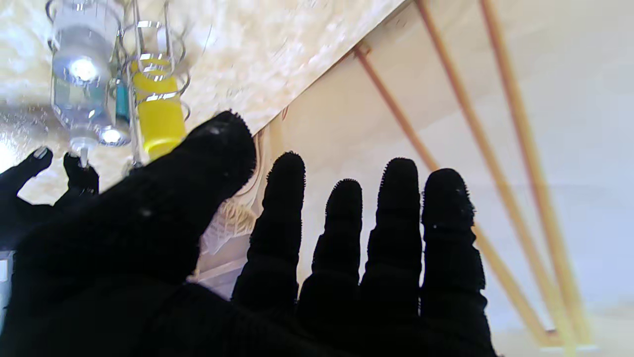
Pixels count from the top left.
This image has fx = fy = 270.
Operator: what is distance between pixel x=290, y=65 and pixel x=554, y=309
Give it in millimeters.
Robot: 416 mm.
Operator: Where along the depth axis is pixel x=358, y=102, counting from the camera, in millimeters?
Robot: 406 mm.
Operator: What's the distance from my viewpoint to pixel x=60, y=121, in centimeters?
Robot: 38.5 cm.
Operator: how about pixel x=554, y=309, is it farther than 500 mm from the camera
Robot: No.
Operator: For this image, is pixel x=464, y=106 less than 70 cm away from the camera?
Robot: Yes.
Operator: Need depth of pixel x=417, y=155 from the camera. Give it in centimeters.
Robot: 33.6 cm.
